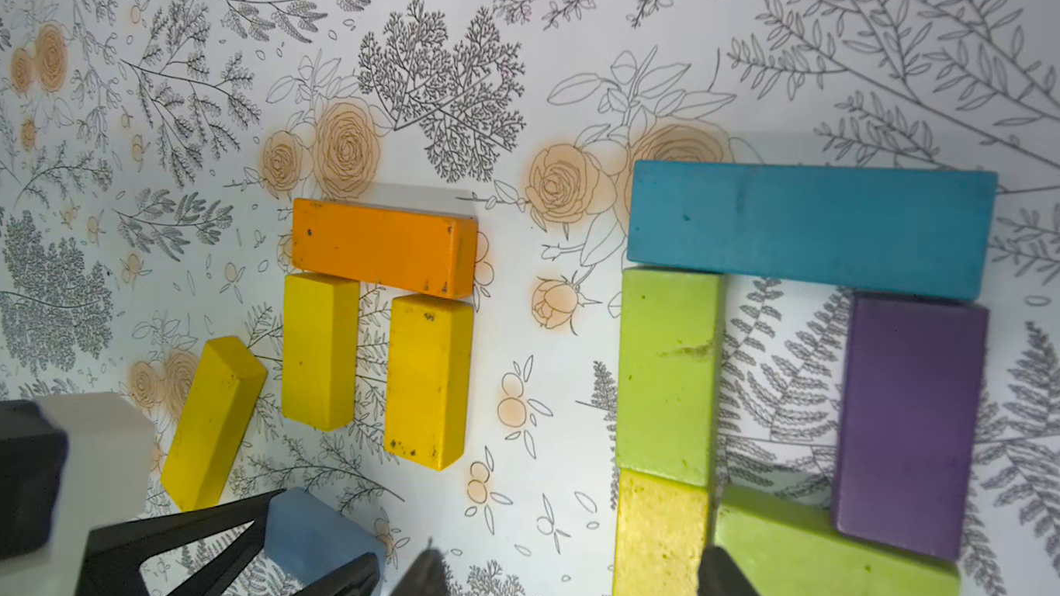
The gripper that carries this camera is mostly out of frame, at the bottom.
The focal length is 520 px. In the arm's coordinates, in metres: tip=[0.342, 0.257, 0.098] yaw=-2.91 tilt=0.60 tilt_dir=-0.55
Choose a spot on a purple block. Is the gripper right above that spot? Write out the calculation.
Purple block: pixel (916, 344)
Spot straight below the gripper: (668, 445)
Error right in the picture ≈ 0.062 m
Error up in the picture ≈ 0.034 m
Picture right, in the arm's axes = (cos(yaw), sin(yaw)) = (cos(-2.91), sin(-2.91)) = (-0.973, -0.230)
Picture up, in the arm's axes = (-sin(yaw), cos(yaw)) = (0.230, -0.973)
Move = error right × picture right + error up × picture up = 0.062 × (-0.973, -0.230) + 0.034 × (0.230, -0.973) = (-0.053, -0.047) m
Goal = tip + move = (0.342, 0.257) + (-0.053, -0.047) = (0.289, 0.210) m
Distance to move = √((-0.053)² + (-0.047)²) = 0.071 m
Lined up (within 0.02 m)? 0.071 ≥ 0.02, so no
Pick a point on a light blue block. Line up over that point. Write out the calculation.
Light blue block: pixel (854, 228)
Spot straight below the gripper: (668, 445)
Error right in the picture ≈ 0.048 m
Error up in the picture ≈ 0.061 m
Picture right, in the arm's axes = (cos(yaw), sin(yaw)) = (cos(-2.91), sin(-2.91)) = (-0.973, -0.230)
Picture up, in the arm's axes = (-sin(yaw), cos(yaw)) = (0.230, -0.973)
Move = error right × picture right + error up × picture up = 0.048 × (-0.973, -0.230) + 0.061 × (0.230, -0.973) = (-0.033, -0.070) m
Goal = tip + move = (0.342, 0.257) + (-0.033, -0.070) = (0.309, 0.187) m
Distance to move = √((-0.033)² + (-0.070)²) = 0.077 m
Lined up already (within 0.02 m)? 0.077 ≥ 0.02, so no
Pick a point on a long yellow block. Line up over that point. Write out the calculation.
Long yellow block: pixel (228, 377)
Spot straight below the gripper: (668, 445)
Error right in the picture ≈ -0.215 m
Error up in the picture ≈ -0.004 m
Picture right, in the arm's axes = (cos(yaw), sin(yaw)) = (cos(-2.91), sin(-2.91)) = (-0.973, -0.230)
Picture up, in the arm's axes = (-sin(yaw), cos(yaw)) = (0.230, -0.973)
Move = error right × picture right + error up × picture up = -0.215 × (-0.973, -0.230) + (-0.004) × (0.230, -0.973) = (0.208, 0.053) m
Goal = tip + move = (0.342, 0.257) + (0.208, 0.053) = (0.550, 0.310) m
Distance to move = √(0.208² + 0.053²) = 0.215 m
Lined up already (within 0.02 m)? 0.215 ≥ 0.02, so no
